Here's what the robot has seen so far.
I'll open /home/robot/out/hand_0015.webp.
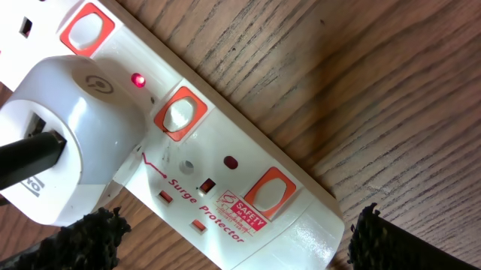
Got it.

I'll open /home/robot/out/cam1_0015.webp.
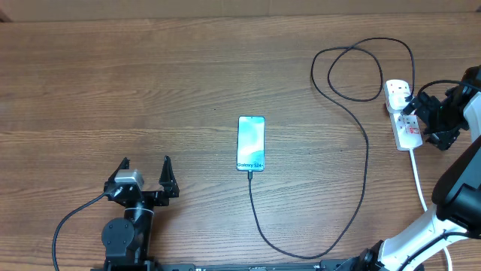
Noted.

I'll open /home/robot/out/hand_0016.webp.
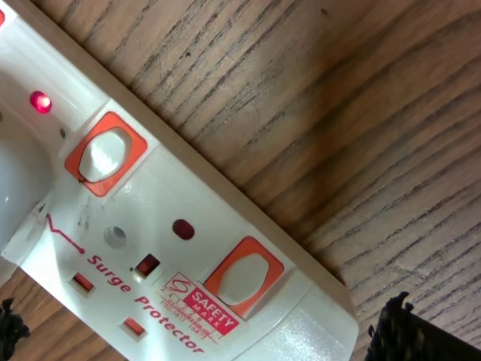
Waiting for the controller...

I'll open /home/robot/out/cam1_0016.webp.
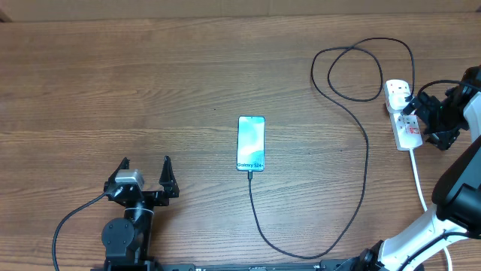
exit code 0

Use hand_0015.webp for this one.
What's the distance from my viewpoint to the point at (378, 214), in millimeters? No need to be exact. 130 mm
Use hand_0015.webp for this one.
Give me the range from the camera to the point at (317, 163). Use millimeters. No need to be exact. 127 mm
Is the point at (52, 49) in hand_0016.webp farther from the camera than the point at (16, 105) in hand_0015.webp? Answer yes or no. Yes
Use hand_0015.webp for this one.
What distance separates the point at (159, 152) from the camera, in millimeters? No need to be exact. 115 mm
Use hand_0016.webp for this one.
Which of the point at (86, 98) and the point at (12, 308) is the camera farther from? The point at (12, 308)
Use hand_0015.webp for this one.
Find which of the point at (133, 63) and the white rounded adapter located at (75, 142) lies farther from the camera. The point at (133, 63)
